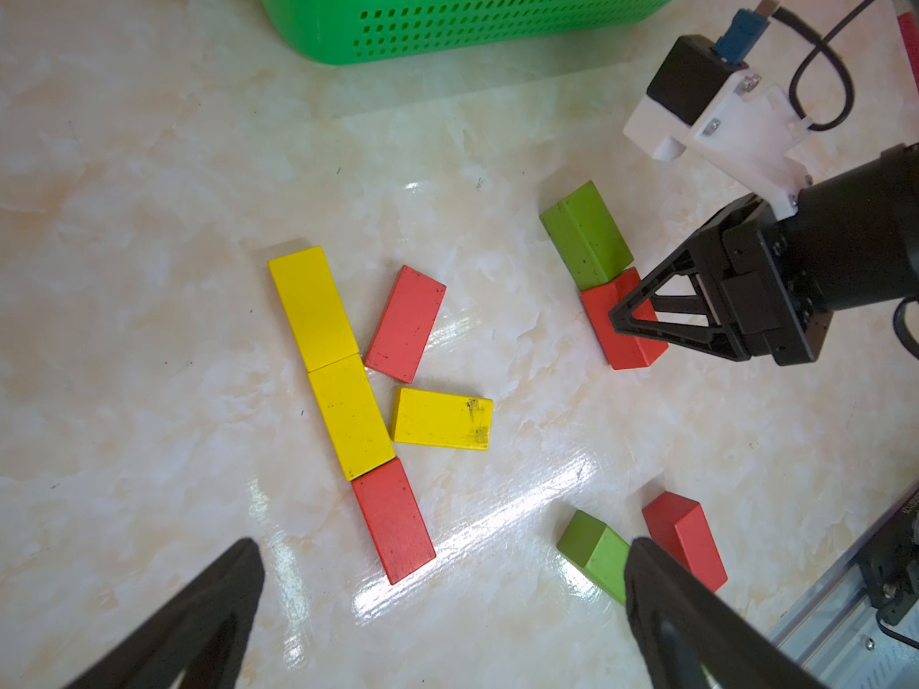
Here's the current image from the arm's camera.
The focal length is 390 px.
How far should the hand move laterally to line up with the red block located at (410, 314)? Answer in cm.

Should be 2.2 cm left.

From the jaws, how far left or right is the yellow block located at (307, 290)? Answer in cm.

7.7 cm left or so.

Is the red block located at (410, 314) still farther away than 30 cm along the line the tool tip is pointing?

No

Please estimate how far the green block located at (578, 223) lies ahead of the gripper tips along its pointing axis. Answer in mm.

About 198 mm along the axis.

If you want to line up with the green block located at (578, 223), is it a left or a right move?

Right, judging by the image.

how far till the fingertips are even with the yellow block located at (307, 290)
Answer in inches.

5.4 in or so.

